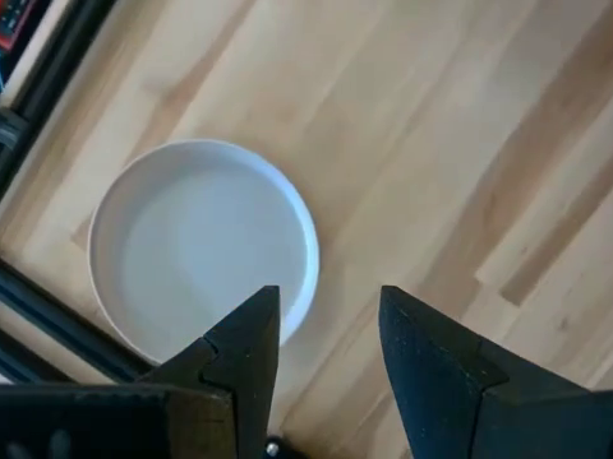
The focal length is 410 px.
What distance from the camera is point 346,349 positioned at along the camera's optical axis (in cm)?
34.5

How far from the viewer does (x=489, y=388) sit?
59 mm

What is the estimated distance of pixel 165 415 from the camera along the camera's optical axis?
0.113 ft

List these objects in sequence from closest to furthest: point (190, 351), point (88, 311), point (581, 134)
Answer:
point (190, 351), point (581, 134), point (88, 311)

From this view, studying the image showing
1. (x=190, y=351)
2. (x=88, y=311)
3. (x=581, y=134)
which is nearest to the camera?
(x=190, y=351)

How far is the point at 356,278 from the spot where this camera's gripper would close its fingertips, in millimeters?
233

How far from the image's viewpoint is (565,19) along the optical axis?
0.313 meters

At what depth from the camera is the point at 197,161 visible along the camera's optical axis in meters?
0.331

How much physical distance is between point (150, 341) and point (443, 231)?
0.844 feet

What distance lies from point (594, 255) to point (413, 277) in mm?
142

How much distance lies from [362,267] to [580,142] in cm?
19.3

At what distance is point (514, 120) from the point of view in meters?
0.322

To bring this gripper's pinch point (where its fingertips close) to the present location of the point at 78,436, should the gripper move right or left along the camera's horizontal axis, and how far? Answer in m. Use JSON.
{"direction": "left", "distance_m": 0.027}

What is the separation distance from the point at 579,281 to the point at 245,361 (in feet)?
1.142

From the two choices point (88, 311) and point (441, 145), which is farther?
point (88, 311)

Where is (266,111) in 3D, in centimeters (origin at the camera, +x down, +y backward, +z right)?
(-9.5, -33.2, -3.2)

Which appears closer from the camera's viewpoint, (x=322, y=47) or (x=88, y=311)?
(x=322, y=47)

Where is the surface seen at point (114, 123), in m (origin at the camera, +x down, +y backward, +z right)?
(-0.089, -0.339, -0.160)

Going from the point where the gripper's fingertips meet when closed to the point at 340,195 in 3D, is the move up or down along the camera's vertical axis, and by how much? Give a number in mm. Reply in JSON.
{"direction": "up", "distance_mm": 47}

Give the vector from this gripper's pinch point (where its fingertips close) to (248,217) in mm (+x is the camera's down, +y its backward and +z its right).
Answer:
(-30, -230, -56)

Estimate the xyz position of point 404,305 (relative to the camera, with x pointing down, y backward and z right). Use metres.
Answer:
(0.017, -0.092, 0.022)

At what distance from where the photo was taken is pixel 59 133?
34.2 cm

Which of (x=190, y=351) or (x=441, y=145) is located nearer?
(x=190, y=351)

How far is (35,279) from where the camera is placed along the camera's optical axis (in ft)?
1.166

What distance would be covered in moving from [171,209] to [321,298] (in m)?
0.145

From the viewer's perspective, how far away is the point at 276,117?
332mm

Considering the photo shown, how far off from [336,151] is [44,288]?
0.280 metres
